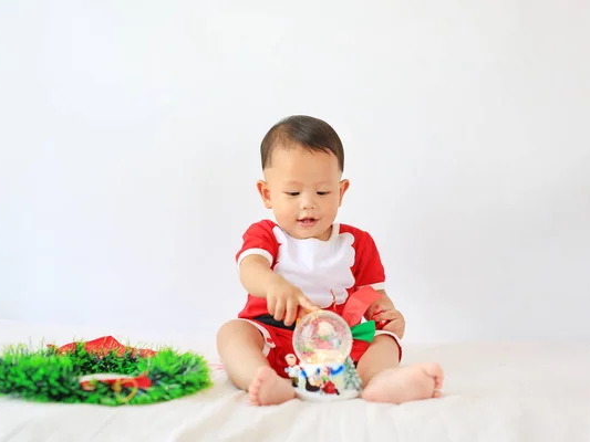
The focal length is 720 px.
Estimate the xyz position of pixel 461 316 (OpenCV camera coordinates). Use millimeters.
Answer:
(441, 255, 1912)

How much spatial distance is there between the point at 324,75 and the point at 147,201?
23.6 inches

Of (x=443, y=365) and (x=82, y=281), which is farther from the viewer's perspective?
(x=82, y=281)

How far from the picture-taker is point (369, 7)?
191 centimetres

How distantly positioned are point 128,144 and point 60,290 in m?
0.47

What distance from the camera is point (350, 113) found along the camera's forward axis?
1913 millimetres

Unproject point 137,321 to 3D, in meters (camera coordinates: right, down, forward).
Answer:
(-0.45, 0.29, 2.05)

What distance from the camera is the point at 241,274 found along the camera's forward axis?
50.7 inches

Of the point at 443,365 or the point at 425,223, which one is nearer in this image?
the point at 443,365

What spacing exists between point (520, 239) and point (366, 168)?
44cm

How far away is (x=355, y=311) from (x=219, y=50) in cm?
100

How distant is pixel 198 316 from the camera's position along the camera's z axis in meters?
2.02

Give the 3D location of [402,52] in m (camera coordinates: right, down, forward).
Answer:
(0.28, -0.44, 1.89)

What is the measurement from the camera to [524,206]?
1.86 m

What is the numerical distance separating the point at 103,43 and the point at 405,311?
1.12m

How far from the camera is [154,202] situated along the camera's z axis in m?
2.01

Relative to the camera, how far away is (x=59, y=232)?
81.5 inches

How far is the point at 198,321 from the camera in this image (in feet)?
6.64

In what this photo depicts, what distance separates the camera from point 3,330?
1540 millimetres

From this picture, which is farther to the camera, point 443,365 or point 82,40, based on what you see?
point 82,40

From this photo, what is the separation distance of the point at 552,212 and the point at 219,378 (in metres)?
1.05
